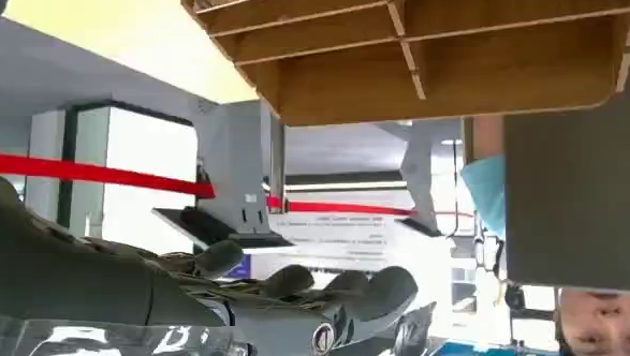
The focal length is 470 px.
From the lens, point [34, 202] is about 367 centimetres away.
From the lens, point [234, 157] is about 163 centimetres away.
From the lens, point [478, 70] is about 27 centimetres away.
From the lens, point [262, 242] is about 164 centimetres away.
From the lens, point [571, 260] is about 29 centimetres away.
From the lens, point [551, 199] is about 30 centimetres away.
